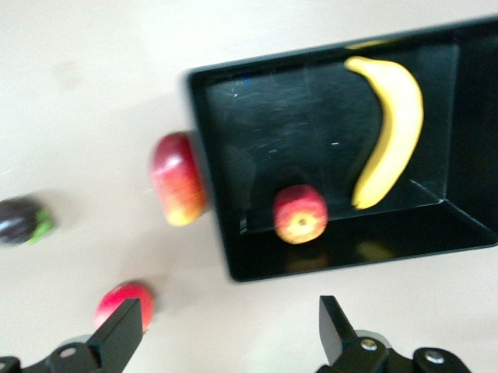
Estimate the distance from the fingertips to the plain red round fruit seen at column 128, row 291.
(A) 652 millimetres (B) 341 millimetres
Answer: B
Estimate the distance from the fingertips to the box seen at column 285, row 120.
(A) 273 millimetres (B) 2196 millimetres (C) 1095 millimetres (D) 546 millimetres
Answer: A
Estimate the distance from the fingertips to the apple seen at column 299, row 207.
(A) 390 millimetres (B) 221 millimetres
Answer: B
